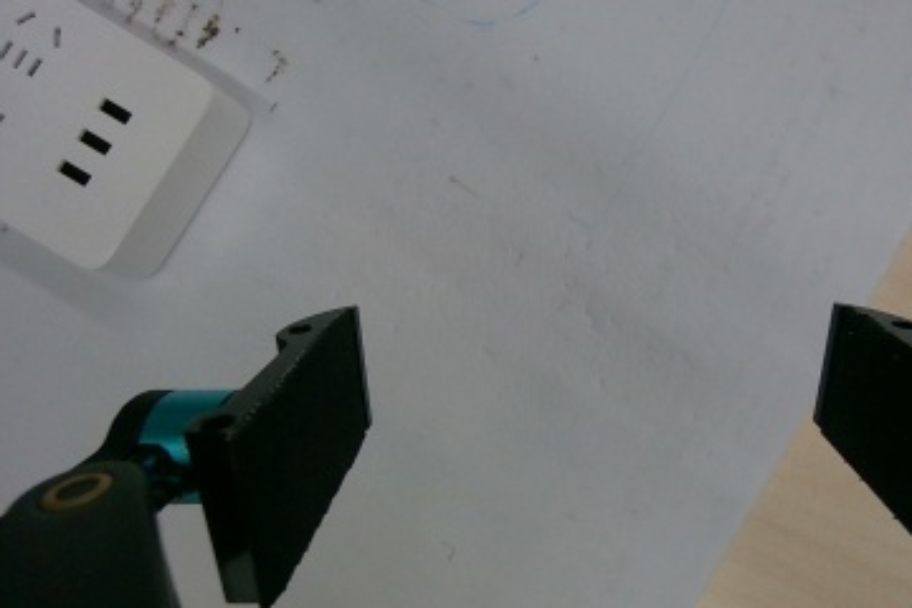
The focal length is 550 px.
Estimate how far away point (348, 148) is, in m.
0.238
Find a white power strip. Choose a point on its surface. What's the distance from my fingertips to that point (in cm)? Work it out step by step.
Where the fingertips would meet: at (577, 335), depth ~ 11.2 cm
White power strip: at (122, 130), depth ~ 20.7 cm
Forward = object depth - fingertip depth = 20.7 - 11.2 = 9.5 cm
Right of the fingertips ~ -16.4 cm
Down from the fingertips ~ -7.2 cm
Distance = sqrt(forward**2 + right**2 + down**2) = sqrt(9.5**2 + (-16.4)**2 + (-7.2)**2) = 20.3 cm
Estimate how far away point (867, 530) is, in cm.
24.1
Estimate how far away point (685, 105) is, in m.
0.244
